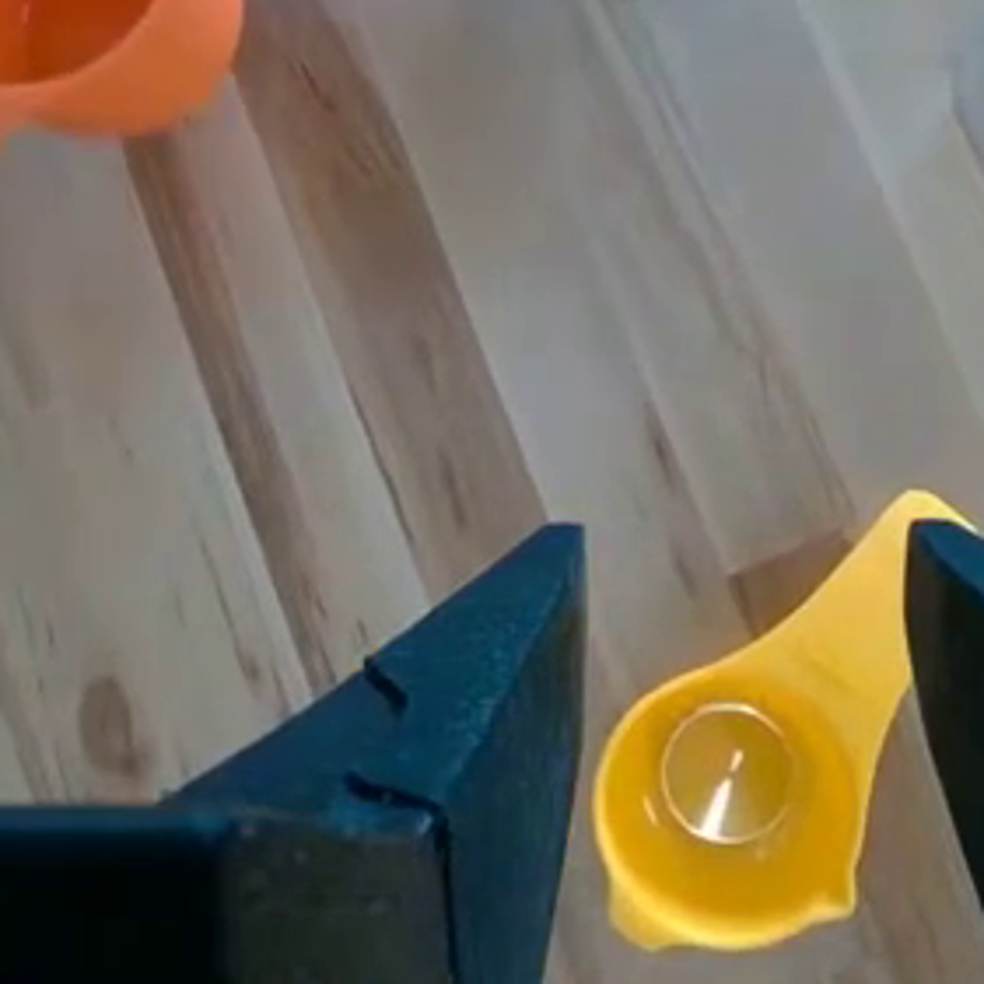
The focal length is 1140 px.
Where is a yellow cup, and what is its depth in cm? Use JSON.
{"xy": [744, 751], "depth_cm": 33.4}
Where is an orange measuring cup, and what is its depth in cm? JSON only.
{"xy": [57, 19], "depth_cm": 34.2}
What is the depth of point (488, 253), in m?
0.362
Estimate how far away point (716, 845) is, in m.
0.331
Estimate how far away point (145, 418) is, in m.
0.364
